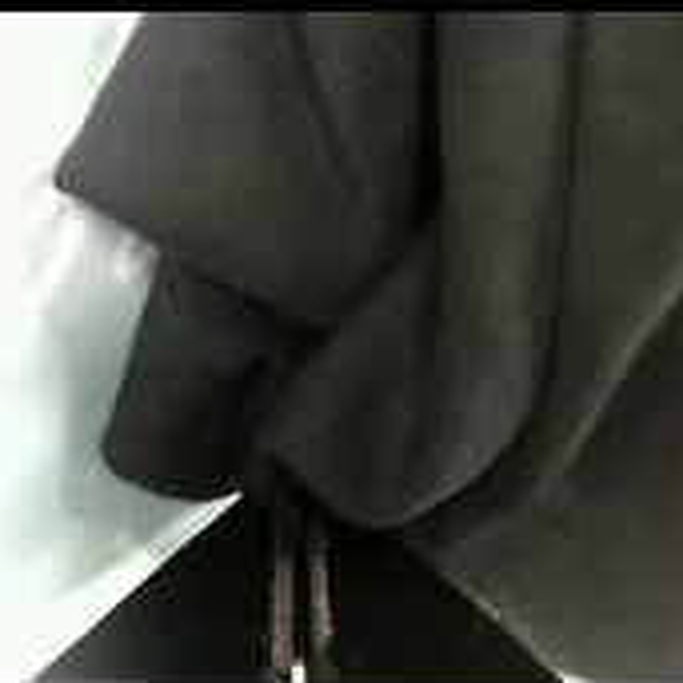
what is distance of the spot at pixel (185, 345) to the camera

The spot at pixel (185, 345) is at a depth of 13.1 centimeters.

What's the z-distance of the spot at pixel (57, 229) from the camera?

The spot at pixel (57, 229) appears at a camera distance of 11.7 centimeters.

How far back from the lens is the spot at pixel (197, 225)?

Looking through the camera, the spot at pixel (197, 225) is about 12.6 centimeters away.

